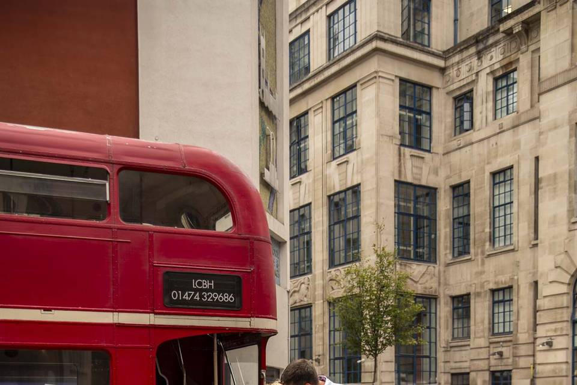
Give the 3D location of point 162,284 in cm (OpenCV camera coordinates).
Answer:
(-126, 92, 819)

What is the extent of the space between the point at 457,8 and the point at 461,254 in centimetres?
1244

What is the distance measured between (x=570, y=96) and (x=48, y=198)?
28.3 metres

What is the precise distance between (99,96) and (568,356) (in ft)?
71.2

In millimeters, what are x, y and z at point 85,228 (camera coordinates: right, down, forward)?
(-1978, 354, 7969)

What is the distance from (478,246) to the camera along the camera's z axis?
3666cm

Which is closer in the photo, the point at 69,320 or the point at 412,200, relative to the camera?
the point at 69,320

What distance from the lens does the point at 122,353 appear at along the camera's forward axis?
25.8 feet

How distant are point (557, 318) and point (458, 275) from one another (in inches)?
279

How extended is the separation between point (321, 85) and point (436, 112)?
21.3ft

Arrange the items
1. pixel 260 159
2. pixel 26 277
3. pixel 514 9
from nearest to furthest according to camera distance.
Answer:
pixel 26 277 → pixel 260 159 → pixel 514 9

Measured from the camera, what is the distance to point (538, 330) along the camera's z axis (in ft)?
106

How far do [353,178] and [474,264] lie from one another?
709 cm

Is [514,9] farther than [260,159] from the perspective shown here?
Yes

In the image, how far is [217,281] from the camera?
27.6ft

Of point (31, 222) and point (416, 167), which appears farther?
point (416, 167)

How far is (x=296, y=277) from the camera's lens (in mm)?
43625

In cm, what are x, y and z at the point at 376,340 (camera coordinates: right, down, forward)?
(336, 565, 3127)

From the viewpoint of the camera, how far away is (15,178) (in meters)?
7.83

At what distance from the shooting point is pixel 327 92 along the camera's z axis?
139 feet

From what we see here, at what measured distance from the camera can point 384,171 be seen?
3803cm

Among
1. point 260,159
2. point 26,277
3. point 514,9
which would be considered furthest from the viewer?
point 514,9

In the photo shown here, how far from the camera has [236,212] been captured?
8750 millimetres
